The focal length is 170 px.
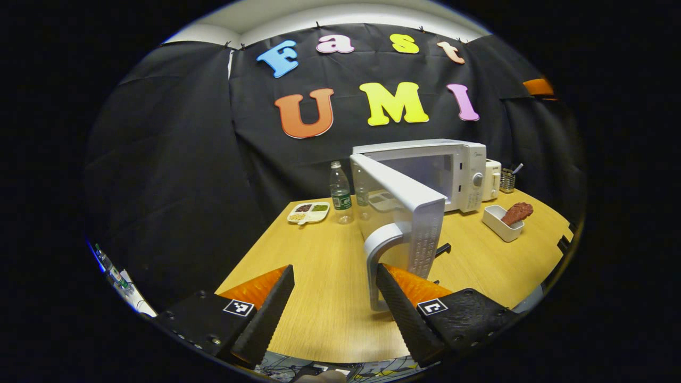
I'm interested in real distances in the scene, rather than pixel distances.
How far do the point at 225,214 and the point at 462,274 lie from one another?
0.951m

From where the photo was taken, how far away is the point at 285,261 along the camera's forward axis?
15.08 inches

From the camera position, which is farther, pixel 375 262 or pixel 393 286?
pixel 375 262

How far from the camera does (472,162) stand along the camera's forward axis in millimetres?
370

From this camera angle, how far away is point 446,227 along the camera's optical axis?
413mm

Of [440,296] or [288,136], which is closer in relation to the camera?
[440,296]

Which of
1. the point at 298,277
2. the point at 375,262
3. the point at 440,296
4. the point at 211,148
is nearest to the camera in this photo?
the point at 440,296

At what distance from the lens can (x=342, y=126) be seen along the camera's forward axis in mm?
798

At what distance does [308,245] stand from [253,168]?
63.5 centimetres

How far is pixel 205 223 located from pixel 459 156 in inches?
41.26

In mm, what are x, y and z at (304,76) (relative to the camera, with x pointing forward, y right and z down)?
(716, -192, -740)

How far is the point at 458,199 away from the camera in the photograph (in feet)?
1.475

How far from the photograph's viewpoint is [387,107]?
2.530 ft

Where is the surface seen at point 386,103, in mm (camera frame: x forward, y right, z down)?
(766, 253, -548)

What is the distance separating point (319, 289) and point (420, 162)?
0.519 meters

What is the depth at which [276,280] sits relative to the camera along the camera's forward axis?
0.111 meters

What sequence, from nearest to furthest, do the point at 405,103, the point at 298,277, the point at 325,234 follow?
the point at 298,277 < the point at 325,234 < the point at 405,103

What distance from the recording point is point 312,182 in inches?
33.54

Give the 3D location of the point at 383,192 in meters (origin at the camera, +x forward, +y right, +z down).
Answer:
(0.170, 0.045, -0.002)

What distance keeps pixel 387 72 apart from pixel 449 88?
40.2 cm

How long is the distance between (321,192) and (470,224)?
26.99 inches

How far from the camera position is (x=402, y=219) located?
0.127 meters

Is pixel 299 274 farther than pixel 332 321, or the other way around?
pixel 299 274
